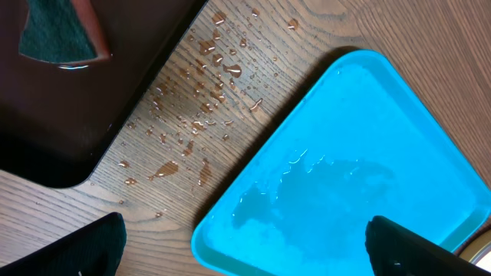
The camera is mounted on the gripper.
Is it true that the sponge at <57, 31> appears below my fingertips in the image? No.
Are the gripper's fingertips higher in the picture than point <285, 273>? Yes.
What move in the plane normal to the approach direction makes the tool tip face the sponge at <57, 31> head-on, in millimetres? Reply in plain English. For the TCP to aim directly at the sponge at <57, 31>, the required in-plane correction is 125 mm to the left and 64 mm up.
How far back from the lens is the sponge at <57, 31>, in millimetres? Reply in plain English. In camera coordinates, the sponge at <57, 31> has a depth of 164 mm.
